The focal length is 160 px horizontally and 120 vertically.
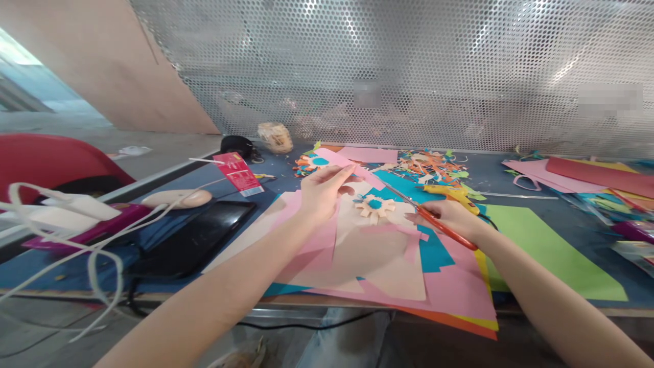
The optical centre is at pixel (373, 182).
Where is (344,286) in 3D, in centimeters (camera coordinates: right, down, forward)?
(-3.8, 17.9, 21.0)

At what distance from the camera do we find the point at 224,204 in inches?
12.67

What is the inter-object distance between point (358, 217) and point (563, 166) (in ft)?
2.600

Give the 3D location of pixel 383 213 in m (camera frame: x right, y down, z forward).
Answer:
(0.019, 0.082, 0.325)

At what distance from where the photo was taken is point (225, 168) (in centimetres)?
29.9

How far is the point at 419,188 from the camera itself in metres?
0.407

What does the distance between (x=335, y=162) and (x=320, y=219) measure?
0.112 metres

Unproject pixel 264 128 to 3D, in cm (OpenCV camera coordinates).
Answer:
(-33.0, -21.3, 49.0)

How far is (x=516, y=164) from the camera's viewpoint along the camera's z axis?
0.585 m

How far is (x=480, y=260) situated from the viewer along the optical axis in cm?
25.1

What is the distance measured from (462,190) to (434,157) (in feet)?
0.713

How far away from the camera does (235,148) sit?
48.1cm

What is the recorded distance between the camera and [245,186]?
0.340 m

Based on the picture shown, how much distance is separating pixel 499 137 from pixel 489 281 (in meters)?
0.652

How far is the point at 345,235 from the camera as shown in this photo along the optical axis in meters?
0.278

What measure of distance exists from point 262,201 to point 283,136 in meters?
0.307

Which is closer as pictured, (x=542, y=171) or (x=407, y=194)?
(x=407, y=194)

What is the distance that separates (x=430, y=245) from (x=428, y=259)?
27 mm

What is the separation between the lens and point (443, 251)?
0.260m
